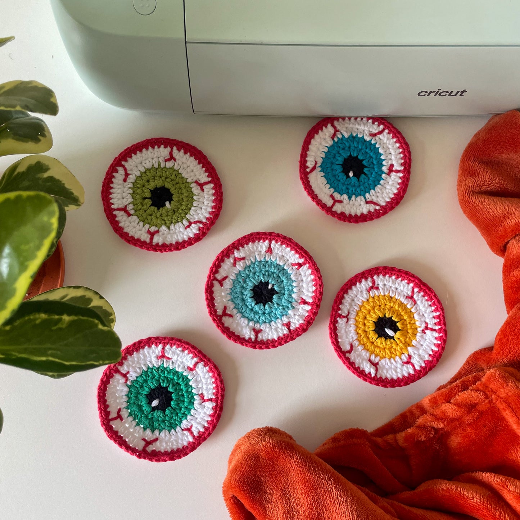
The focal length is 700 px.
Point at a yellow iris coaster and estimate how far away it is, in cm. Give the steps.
Position in the image: (387, 326)
Opposite edges: (354, 276), (421, 376)
Size in the image = sqrt((421 - 354)^2 + (376 - 276)^2) = 120 px
Real size: about 10.2 cm
Distance = focal length * real size / size in the image = 700 * 10.2 / 120 = 59.5 cm
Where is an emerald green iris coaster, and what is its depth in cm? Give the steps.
Position in the image: (160, 399)
Opposite edges: (106, 432), (215, 365)
Size in the image = sqrt((215 - 106)^2 + (432 - 365)^2) = 128 px
Real size: about 10.6 cm
Distance = focal length * real size / size in the image = 700 * 10.6 / 128 = 58.0 cm
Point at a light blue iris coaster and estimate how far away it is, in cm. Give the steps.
Position in the image: (263, 290)
Opposite edges: (216, 325), (310, 256)
Size in the image = sqrt((310 - 216)^2 + (325 - 256)^2) = 117 px
Real size: about 9.8 cm
Distance = focal length * real size / size in the image = 700 * 9.8 / 117 = 58.6 cm
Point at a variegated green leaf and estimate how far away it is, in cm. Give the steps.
Position in the image: (51, 310)
Opposite edges: (3, 322), (100, 316)
Size in the image = sqrt((100 - 3)^2 + (322 - 316)^2) = 97 px
Real size: about 5.8 cm
Distance = focal length * real size / size in the image = 700 * 5.8 / 97 = 41.9 cm
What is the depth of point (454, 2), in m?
0.51
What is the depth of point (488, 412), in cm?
56.2
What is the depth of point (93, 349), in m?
0.42
